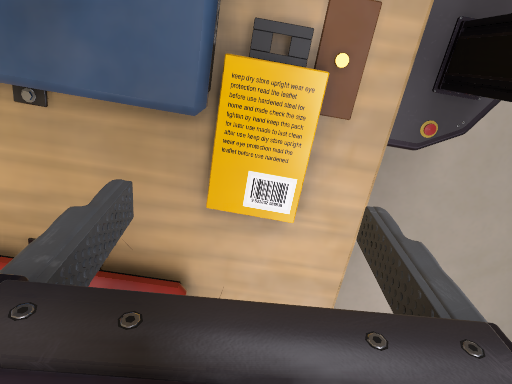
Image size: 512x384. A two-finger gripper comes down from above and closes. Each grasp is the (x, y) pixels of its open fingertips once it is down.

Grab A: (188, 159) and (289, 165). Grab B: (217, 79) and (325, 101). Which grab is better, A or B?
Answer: B

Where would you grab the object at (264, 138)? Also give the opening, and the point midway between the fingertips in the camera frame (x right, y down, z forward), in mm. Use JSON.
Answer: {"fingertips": [[213, 116], [317, 135]], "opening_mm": 90, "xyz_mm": [8, -56, 285]}

